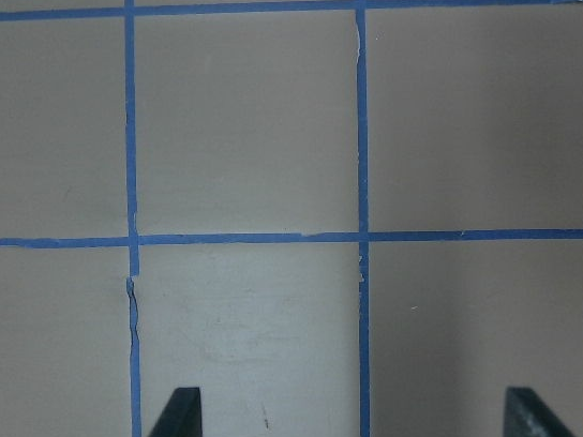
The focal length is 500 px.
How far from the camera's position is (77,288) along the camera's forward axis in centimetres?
53.4

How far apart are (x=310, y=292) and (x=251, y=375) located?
107 mm

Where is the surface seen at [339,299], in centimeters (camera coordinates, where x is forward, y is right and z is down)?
(51.3, 5.0, 8.4)

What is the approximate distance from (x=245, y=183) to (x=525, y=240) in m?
0.293

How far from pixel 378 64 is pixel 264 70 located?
0.118 meters

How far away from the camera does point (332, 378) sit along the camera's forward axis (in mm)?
515

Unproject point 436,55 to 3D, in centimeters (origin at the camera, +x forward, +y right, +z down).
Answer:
(50.0, 14.8, -16.7)

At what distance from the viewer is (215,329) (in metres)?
0.524

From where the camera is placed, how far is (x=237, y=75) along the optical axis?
516 millimetres

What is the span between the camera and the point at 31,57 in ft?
1.746

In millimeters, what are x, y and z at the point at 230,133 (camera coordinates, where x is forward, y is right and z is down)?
(518, -63, -89)

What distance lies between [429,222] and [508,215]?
0.081 metres

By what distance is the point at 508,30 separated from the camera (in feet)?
1.618

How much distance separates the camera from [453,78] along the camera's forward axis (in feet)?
1.637

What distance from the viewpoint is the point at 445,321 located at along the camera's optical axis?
505mm

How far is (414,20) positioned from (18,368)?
55.4 cm

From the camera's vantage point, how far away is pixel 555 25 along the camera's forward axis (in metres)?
0.489

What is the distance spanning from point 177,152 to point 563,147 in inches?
15.58
